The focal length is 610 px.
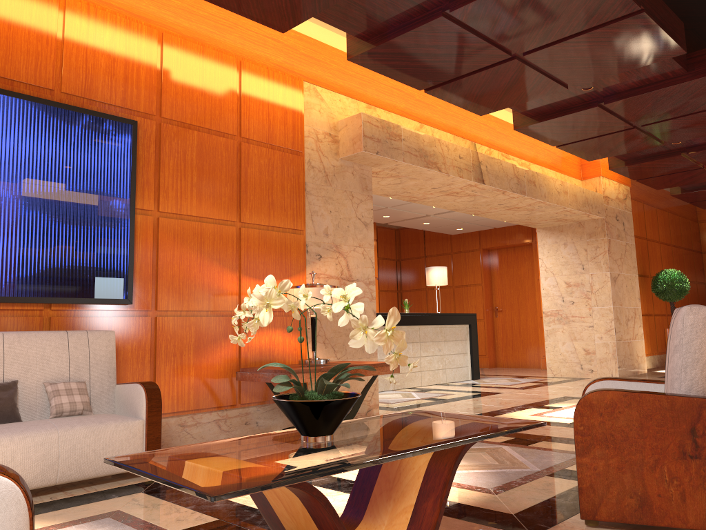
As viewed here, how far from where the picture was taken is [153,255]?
4.90 m

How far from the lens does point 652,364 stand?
1246cm

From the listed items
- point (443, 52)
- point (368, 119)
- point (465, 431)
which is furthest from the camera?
point (368, 119)

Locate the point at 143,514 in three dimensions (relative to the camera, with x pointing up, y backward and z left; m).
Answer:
(-1.38, -3.07, 1.06)

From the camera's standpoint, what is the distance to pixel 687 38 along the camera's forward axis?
7.12 m

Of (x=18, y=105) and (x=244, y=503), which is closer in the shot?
(x=244, y=503)

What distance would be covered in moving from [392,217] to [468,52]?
5986 mm

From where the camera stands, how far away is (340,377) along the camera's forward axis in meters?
2.37

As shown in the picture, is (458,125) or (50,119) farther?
(458,125)

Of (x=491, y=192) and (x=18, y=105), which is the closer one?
(x=18, y=105)

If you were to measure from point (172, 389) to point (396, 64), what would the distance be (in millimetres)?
3413

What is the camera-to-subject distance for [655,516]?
8.44 feet

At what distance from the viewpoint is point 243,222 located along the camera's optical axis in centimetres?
556

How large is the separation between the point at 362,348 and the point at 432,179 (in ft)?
7.87

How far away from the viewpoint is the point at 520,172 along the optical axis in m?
8.72

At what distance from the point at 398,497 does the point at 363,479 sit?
0.22m

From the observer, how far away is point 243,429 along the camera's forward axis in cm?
533

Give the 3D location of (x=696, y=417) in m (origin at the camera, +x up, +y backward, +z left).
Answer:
(-0.74, -2.56, -1.44)

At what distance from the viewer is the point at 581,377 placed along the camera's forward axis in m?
10.5

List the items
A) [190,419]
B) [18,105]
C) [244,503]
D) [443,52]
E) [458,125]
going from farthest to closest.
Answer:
1. [458,125]
2. [443,52]
3. [190,419]
4. [18,105]
5. [244,503]

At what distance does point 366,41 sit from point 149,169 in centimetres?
214

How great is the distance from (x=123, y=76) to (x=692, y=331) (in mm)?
4334

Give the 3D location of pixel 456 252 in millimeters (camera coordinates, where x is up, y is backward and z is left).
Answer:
(-293, -14473, -2442)
